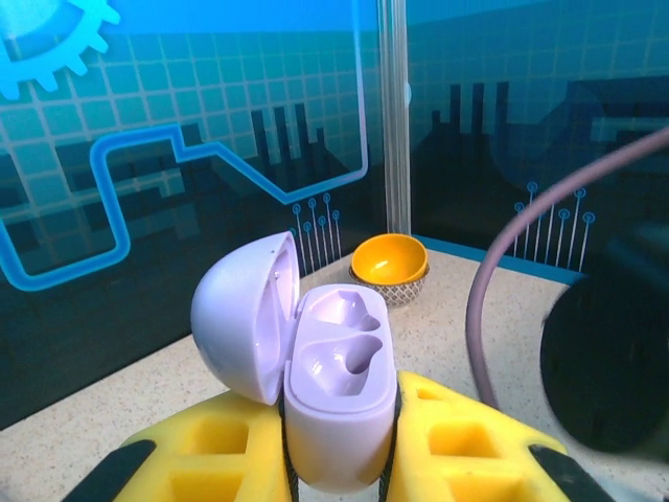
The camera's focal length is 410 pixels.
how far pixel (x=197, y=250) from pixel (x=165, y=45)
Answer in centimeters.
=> That's roughly 27.1 centimeters.
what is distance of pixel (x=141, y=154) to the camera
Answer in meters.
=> Roughly 0.511 meters from the viewpoint.
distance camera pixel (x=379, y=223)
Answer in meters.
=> Somewhere near 0.883 meters.
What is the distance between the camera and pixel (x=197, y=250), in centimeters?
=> 59.2 centimeters, roughly.
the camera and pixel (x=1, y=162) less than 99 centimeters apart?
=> yes
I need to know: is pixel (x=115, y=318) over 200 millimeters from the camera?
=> yes
